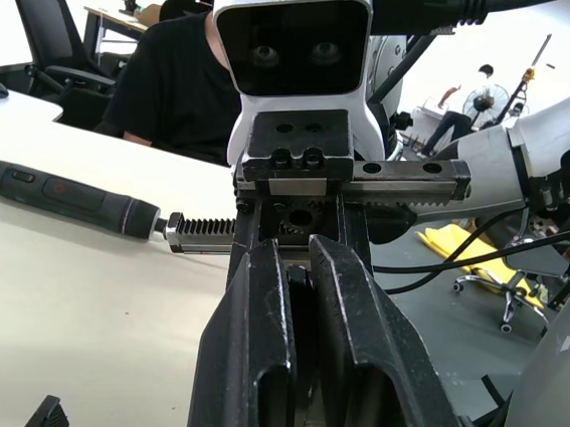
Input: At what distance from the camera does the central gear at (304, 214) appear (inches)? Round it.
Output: Around 6 inches.
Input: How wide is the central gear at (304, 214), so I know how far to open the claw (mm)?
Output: Around 14 millimeters.
